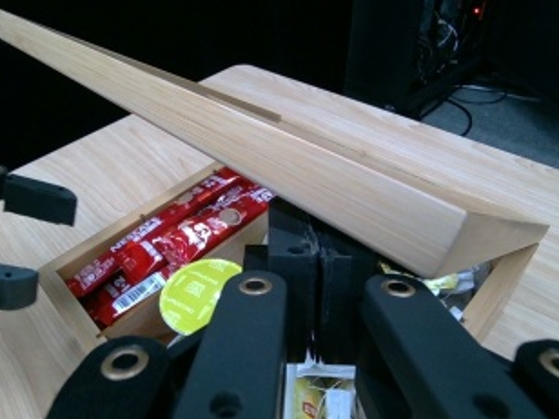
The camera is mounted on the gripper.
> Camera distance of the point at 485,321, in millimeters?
I'd estimate 205 mm.
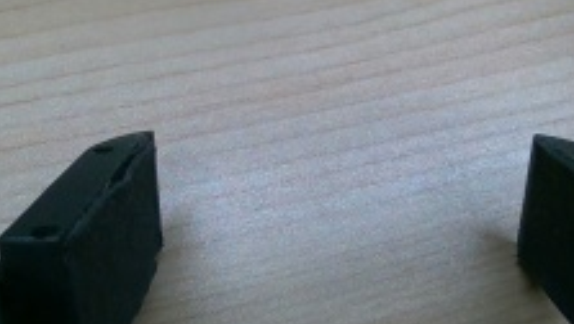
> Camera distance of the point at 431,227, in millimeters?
I'd estimate 110 mm.
